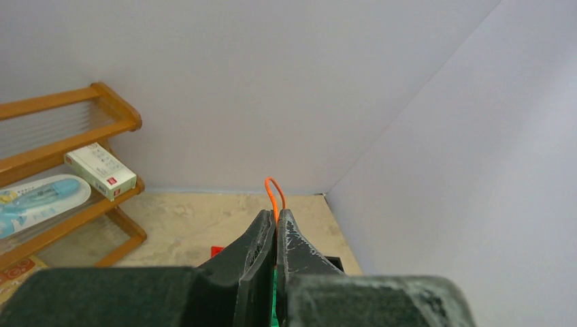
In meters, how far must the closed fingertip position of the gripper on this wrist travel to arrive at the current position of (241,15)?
0.463

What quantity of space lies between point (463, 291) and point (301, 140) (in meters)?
0.567

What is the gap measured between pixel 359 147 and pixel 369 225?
25.9 cm

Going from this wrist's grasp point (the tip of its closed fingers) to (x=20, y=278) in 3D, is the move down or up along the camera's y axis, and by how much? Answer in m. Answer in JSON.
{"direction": "down", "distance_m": 0.162}

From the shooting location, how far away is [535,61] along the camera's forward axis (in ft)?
2.123

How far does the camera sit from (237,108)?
0.658 m

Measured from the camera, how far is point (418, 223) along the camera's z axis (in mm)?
834

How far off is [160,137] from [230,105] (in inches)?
6.60

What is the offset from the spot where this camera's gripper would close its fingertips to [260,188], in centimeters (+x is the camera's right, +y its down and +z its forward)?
(-9.6, 4.5, 78.5)

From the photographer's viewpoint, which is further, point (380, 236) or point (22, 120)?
point (380, 236)

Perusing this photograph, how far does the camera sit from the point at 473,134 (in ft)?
2.416

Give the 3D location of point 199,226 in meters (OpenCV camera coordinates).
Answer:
(-0.241, 0.155, 0.751)

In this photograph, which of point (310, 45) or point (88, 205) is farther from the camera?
point (310, 45)

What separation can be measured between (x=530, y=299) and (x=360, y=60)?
638mm

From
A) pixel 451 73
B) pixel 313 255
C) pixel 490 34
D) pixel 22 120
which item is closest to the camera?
pixel 313 255

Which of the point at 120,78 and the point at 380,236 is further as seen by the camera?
the point at 380,236

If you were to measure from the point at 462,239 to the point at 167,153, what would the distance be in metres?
0.756

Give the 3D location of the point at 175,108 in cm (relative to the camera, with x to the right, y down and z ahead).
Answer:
(-24.0, -11.8, 59.8)

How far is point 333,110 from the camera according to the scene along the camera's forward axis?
783 mm

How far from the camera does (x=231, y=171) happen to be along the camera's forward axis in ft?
2.679

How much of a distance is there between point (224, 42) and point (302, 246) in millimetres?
519

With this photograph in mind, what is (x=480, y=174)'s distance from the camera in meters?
0.715

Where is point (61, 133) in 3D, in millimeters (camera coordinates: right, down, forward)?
(-430, -60, 538)

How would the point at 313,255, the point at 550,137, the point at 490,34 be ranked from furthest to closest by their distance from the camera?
the point at 490,34, the point at 550,137, the point at 313,255

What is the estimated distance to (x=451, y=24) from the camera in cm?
70.1

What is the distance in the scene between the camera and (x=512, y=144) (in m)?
0.667

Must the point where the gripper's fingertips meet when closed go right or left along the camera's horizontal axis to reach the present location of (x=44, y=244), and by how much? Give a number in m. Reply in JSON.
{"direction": "left", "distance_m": 0.354}
